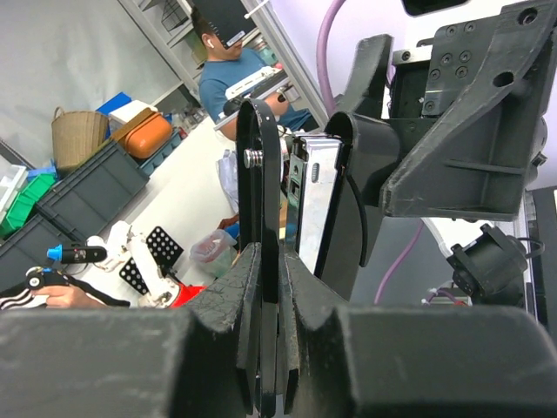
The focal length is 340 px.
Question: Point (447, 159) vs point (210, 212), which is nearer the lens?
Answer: Point (447, 159)

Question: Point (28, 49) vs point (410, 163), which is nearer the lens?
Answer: Point (410, 163)

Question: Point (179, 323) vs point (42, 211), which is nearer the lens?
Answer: Point (179, 323)

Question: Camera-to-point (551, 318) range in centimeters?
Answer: Around 47.7 cm

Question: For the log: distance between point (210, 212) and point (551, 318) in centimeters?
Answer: Around 250.3 cm

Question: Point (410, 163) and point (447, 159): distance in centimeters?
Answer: Around 2.4 cm

